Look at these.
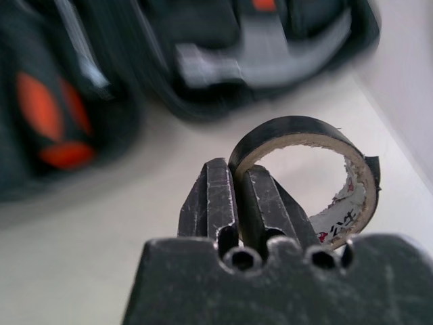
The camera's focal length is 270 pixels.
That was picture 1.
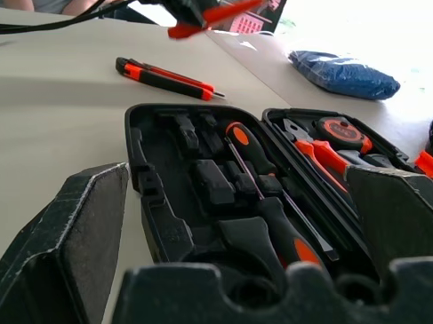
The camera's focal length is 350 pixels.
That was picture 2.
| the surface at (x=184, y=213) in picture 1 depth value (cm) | 7.1 |
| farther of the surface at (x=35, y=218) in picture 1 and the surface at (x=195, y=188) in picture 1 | surface at (x=35, y=218) in picture 1 |
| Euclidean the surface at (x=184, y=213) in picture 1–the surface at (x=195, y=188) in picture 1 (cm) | 1.2 |
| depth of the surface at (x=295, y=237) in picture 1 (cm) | 6.1 |
